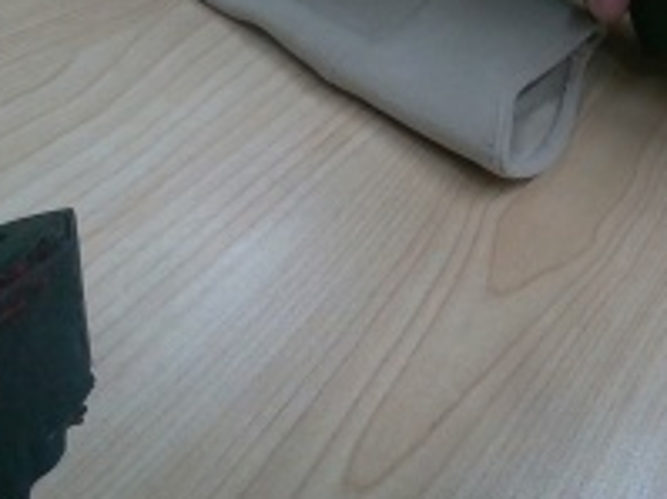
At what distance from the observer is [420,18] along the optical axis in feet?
0.70

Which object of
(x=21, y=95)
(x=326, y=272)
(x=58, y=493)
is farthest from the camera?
(x=21, y=95)

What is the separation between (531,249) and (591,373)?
3.5cm

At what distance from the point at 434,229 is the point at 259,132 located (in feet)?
0.17

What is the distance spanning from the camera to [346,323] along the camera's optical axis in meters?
0.16

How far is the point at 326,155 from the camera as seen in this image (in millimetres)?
191

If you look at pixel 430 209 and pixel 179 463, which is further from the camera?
pixel 430 209

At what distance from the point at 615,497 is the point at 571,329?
1.51 inches

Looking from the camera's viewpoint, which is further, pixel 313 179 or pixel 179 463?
pixel 313 179

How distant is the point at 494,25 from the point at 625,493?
0.13 meters

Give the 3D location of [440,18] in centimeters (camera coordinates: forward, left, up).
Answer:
(21.2, -3.2, 6.8)

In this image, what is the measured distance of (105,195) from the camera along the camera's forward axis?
17.2cm

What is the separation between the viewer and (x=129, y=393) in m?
0.14

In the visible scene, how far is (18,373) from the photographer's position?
76 millimetres

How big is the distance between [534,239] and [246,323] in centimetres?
7.6

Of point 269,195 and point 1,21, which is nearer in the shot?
point 269,195

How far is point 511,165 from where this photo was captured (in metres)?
0.19

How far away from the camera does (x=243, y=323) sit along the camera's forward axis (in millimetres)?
155

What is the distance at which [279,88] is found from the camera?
0.21m

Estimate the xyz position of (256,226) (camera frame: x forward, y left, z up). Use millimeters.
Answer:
(172, 18, 6)

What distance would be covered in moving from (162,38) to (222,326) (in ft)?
0.33

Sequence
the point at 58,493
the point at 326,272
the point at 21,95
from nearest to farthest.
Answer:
the point at 58,493
the point at 326,272
the point at 21,95

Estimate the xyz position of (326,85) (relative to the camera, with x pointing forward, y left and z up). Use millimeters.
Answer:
(209, 2, 48)
